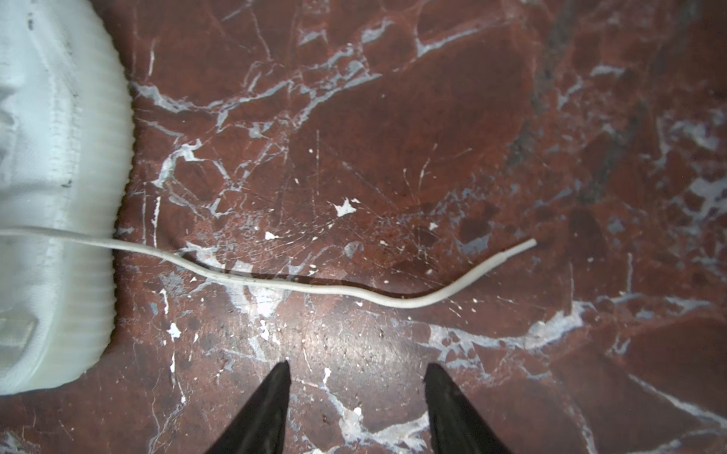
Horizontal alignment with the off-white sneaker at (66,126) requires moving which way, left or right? left
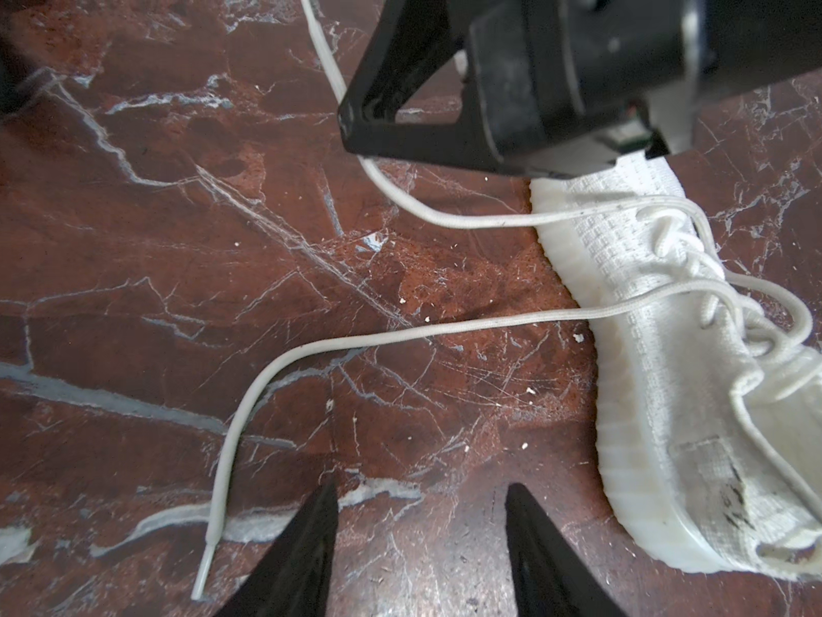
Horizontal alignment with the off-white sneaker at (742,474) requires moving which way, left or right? right
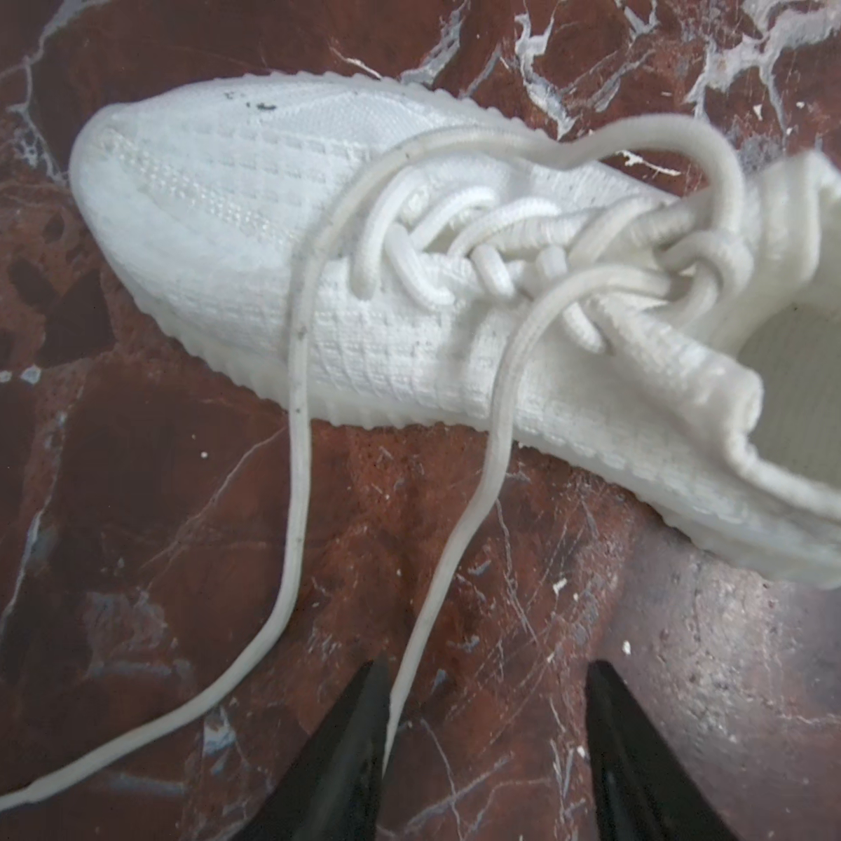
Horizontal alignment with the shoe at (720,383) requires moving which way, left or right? right
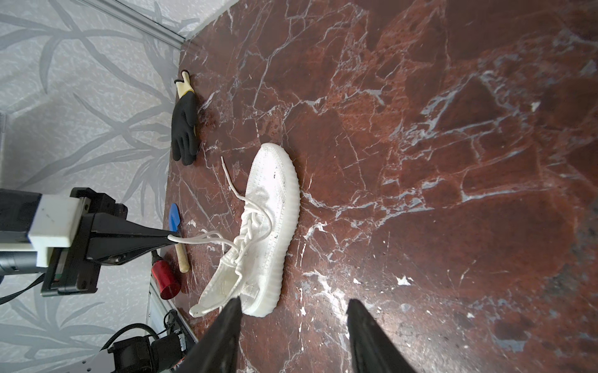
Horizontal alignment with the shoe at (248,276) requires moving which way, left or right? left
